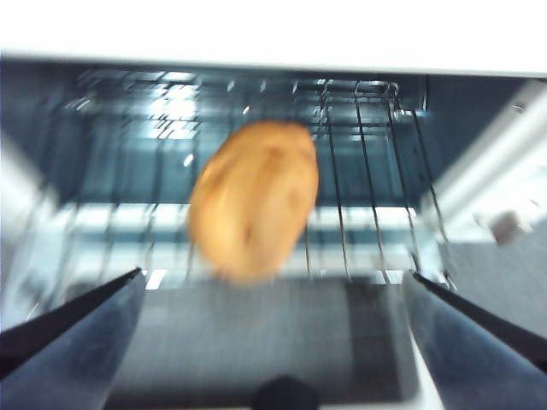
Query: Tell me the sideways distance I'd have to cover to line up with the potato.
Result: That's 1.2 centimeters to the left.
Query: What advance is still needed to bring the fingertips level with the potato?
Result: Estimated 6.6 centimeters.
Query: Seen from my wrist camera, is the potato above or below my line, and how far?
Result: Looks like 0.9 centimeters up.
